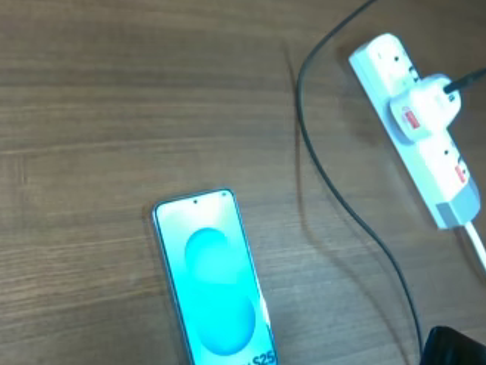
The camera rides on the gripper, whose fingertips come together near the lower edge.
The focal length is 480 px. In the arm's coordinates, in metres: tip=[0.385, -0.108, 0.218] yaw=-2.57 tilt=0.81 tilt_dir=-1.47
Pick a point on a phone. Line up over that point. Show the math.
Phone: at (197, 220)
Spot straight below the gripper: (26, 319)
Gap right in the image: about 0.115 m
Gap up in the image: about 0.072 m
Image right, in the arm's axes = (cos(yaw), sin(yaw)) = (cos(-2.57), sin(-2.57)) = (-0.841, -0.541)
Image up, in the arm's axes = (-sin(yaw), cos(yaw)) = (0.541, -0.841)
Move = gap right * image right + gap up * image up = 0.115 * (-0.841, -0.541) + 0.072 * (0.541, -0.841) = (-0.058, -0.123) m
New position = tip + move = (0.385, -0.108) + (-0.058, -0.123) = (0.327, -0.231) m
Length of the move = sqrt((-0.058)^2 + (-0.123)^2) = 0.136 m
Lined up before moving (within 0.02 m)? 0.136 >= 0.02, so no
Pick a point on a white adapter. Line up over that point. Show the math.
White adapter: at (417, 110)
Spot straight below the gripper: (26, 319)
Gap right in the image: about 0.321 m
Gap up in the image: about 0.186 m
Image right, in the arm's axes = (cos(yaw), sin(yaw)) = (cos(-2.57), sin(-2.57)) = (-0.841, -0.541)
Image up, in the arm's axes = (-sin(yaw), cos(yaw)) = (0.541, -0.841)
Move = gap right * image right + gap up * image up = 0.321 * (-0.841, -0.541) + 0.186 * (0.541, -0.841) = (-0.169, -0.330) m
New position = tip + move = (0.385, -0.108) + (-0.169, -0.330) = (0.216, -0.438) m
Length of the move = sqrt((-0.169)^2 + (-0.330)^2) = 0.371 m
Lined up before moving (within 0.02 m)? 0.371 >= 0.02, so no
